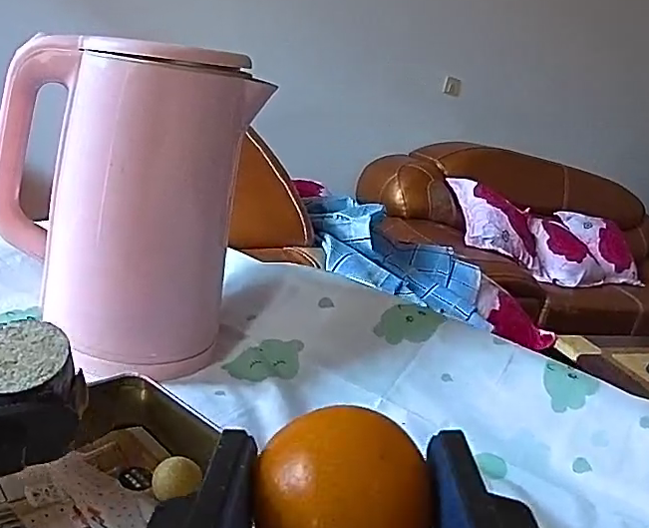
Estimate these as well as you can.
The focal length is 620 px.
the spot at (321, 120) depth value: 2.71 m
the spot at (437, 38) compared to the spot at (83, 361), nearer: the spot at (83, 361)
nearer to lens (the spot at (394, 364) / the spot at (592, 160)): the spot at (394, 364)
the spot at (255, 353) z-depth: 0.47 m
lens-to-spot at (417, 261) distance: 1.64 m
the spot at (83, 361)–the spot at (417, 261) distance: 1.31 m
